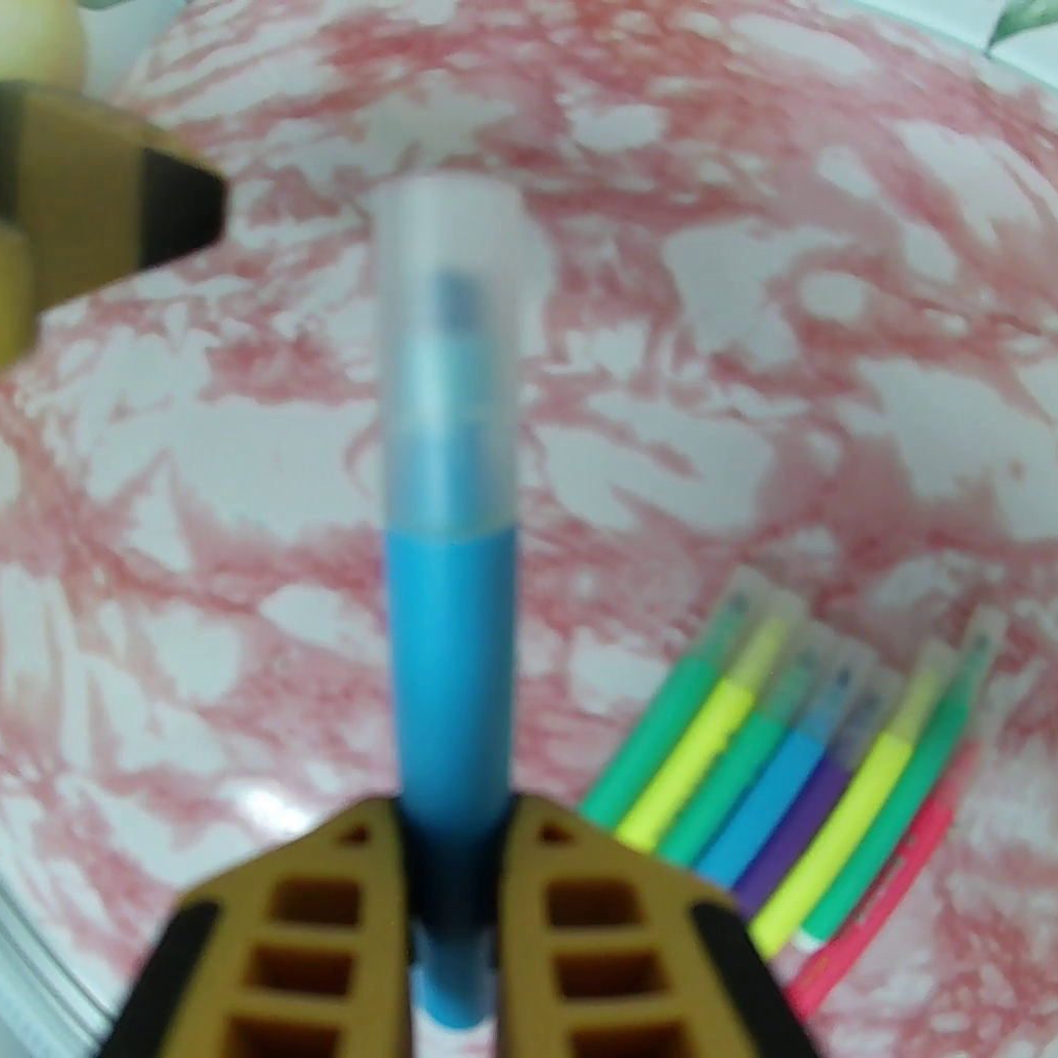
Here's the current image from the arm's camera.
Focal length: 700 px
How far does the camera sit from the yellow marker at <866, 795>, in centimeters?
17.6cm.

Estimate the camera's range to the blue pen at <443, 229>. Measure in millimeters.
61mm.

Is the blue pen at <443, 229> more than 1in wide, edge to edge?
No.

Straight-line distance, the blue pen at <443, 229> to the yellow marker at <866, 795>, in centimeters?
21.3cm.

